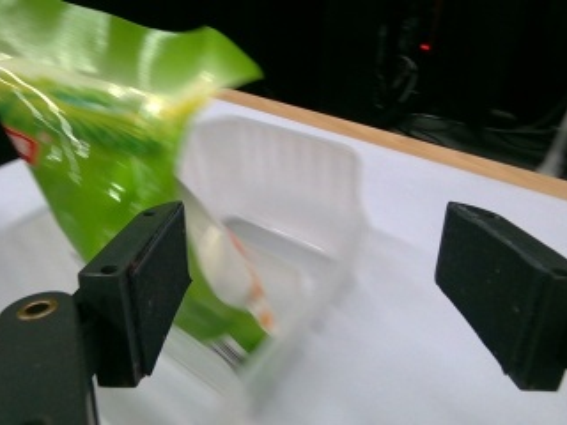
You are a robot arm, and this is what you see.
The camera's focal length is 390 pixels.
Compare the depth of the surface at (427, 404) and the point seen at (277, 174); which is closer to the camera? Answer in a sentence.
The nearer one is the surface at (427, 404).
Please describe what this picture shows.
The picture shows a shiny green plastic package and a white container on a white surface with a wooden-coloured edge, viewed between the black jaws of a gripper against a dark background.
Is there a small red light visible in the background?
Yes, a small red light is visible in the dark background.
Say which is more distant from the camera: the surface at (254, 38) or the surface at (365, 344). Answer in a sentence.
My answer is the surface at (254, 38).
